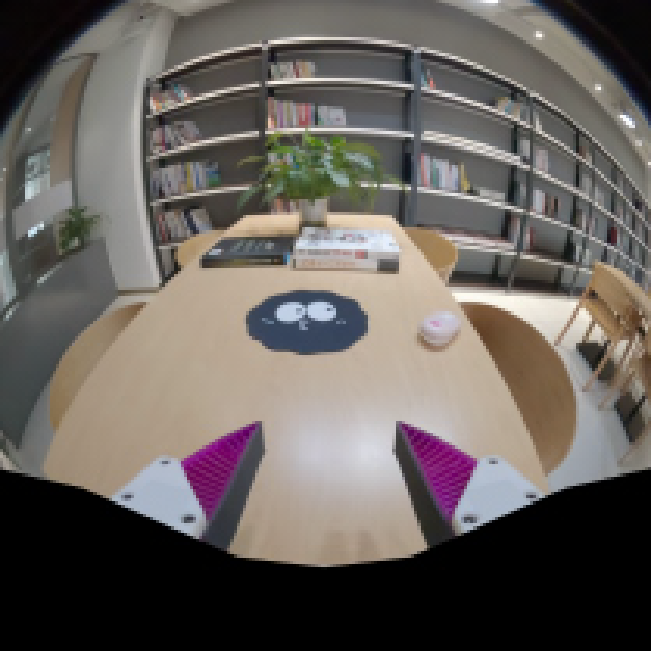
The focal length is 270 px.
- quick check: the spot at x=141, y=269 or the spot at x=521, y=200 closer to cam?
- The spot at x=521, y=200.
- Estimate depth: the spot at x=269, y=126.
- 5.3 feet.
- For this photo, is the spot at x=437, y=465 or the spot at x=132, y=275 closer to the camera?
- The spot at x=437, y=465.
